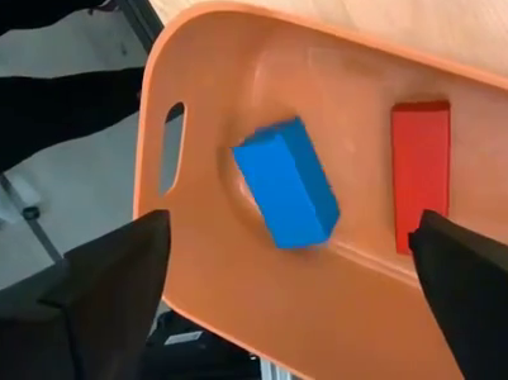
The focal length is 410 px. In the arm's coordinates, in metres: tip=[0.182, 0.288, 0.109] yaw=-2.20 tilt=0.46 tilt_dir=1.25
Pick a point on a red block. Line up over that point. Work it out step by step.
Red block: at (421, 171)
Spot straight below the gripper: (377, 95)
Offset right in the image ≈ 0.027 m
Offset up in the image ≈ -0.029 m
Image right, in the arm's axes = (cos(yaw), sin(yaw)) = (cos(-2.20), sin(-2.20)) = (-0.589, -0.808)
Image up, in the arm's axes = (-sin(yaw), cos(yaw)) = (0.808, -0.589)
Move = offset right × image right + offset up × image up = 0.027 × (-0.589, -0.808) + (-0.029) × (0.808, -0.589) = (-0.039, -0.005) m
New position = tip + move = (0.182, 0.288) + (-0.039, -0.005) = (0.143, 0.283) m
Length of the move = √((-0.039)² + (-0.005)²) = 0.039 m
Lined up to begin with (within 0.02 m)? 0.039 ≥ 0.02, so no
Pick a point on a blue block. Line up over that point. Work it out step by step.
Blue block: at (286, 181)
Spot straight below the gripper: (377, 95)
Offset right in the image ≈ -0.032 m
Offset up in the image ≈ -0.039 m
Image right, in the arm's axes = (cos(yaw), sin(yaw)) = (cos(-2.20), sin(-2.20)) = (-0.589, -0.808)
Image up, in the arm's axes = (-sin(yaw), cos(yaw)) = (0.808, -0.589)
Move = offset right × image right + offset up × image up = -0.032 × (-0.589, -0.808) + (-0.039) × (0.808, -0.589) = (-0.013, 0.049) m
New position = tip + move = (0.182, 0.288) + (-0.013, 0.049) = (0.169, 0.337) m
Length of the move = √((-0.013)² + 0.049²) = 0.051 m
Lined up to begin with (within 0.02 m)? 0.051 ≥ 0.02, so no
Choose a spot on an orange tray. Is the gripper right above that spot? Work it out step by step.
Orange tray: at (229, 63)
Spot straight below the gripper: (377, 95)
Offset right in the image ≈ -0.066 m
Offset up in the image ≈ 0.014 m
Image right, in the arm's axes = (cos(yaw), sin(yaw)) = (cos(-2.20), sin(-2.20)) = (-0.589, -0.808)
Image up, in the arm's axes = (-sin(yaw), cos(yaw)) = (0.808, -0.589)
Move = offset right × image right + offset up × image up = -0.066 × (-0.589, -0.808) + 0.014 × (0.808, -0.589) = (0.050, 0.045) m
New position = tip + move = (0.182, 0.288) + (0.050, 0.045) = (0.232, 0.333) m
Length of the move = √(0.050² + 0.045²) = 0.067 m
Lined up (within 0.02 m)? 0.067 ≥ 0.02, so no
